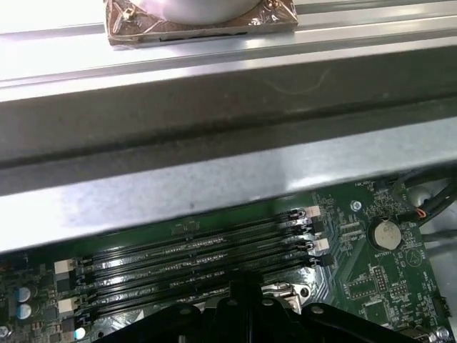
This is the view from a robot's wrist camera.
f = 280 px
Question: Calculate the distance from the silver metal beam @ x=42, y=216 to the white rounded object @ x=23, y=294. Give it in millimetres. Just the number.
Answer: 166

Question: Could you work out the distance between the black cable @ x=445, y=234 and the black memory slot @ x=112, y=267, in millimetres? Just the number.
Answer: 250

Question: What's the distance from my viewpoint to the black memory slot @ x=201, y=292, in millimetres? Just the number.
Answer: 176

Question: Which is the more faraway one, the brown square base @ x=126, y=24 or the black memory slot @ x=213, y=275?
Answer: brown square base

